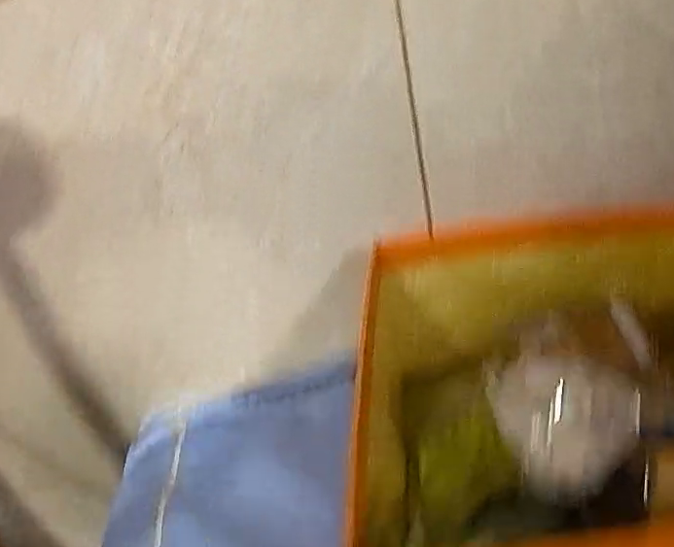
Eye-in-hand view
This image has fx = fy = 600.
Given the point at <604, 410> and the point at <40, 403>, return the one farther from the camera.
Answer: the point at <40, 403>
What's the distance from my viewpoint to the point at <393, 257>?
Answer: around 13.7 inches
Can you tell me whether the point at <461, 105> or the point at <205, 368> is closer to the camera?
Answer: the point at <461, 105>
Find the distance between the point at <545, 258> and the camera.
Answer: around 13.2 inches
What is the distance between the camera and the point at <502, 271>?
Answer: around 13.5 inches
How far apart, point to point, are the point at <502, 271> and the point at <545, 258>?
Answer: around 1.0 inches
